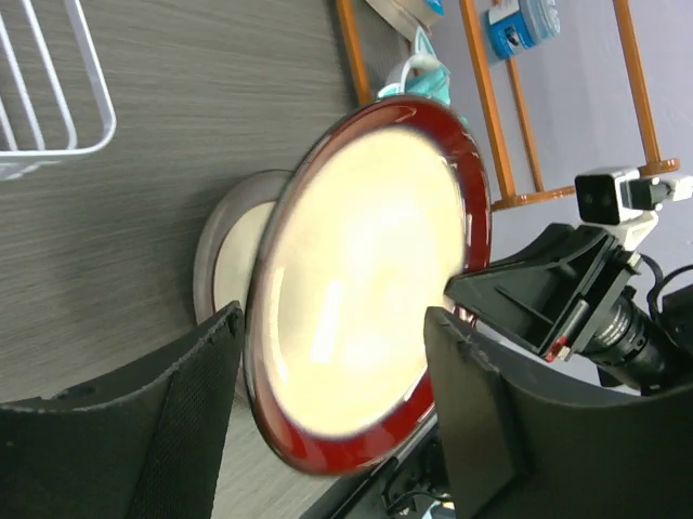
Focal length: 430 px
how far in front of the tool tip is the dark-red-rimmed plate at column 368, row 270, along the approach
approximately 6cm
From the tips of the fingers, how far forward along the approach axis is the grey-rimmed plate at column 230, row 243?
approximately 15cm
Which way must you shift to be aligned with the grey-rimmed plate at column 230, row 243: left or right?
left
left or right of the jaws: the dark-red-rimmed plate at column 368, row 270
right
